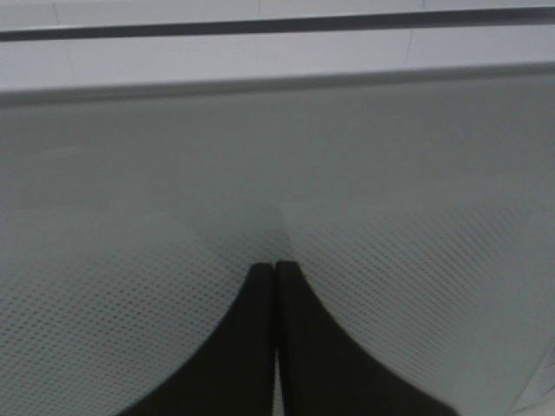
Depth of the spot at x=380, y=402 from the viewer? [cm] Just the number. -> 5.9
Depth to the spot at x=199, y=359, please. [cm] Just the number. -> 7.4
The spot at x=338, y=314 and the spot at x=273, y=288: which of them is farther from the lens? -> spot at x=338, y=314
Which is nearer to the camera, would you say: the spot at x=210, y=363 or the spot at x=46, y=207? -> spot at x=210, y=363
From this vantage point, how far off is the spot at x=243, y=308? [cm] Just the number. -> 9.2
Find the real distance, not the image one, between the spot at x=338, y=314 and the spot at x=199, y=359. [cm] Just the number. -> 11.4
